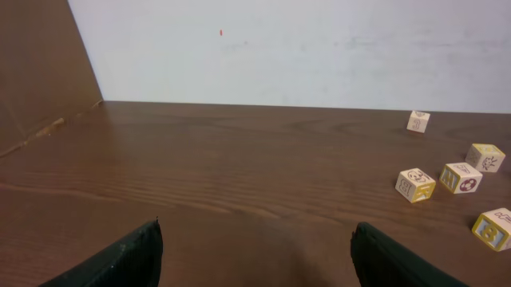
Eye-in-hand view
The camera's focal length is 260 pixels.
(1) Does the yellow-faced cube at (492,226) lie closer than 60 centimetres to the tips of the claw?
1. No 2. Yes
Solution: 2.
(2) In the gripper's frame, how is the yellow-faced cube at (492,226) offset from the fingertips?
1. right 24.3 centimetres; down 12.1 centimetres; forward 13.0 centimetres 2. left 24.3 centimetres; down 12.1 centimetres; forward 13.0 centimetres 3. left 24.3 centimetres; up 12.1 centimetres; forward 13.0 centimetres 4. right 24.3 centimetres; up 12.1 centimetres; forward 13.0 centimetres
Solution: 1.
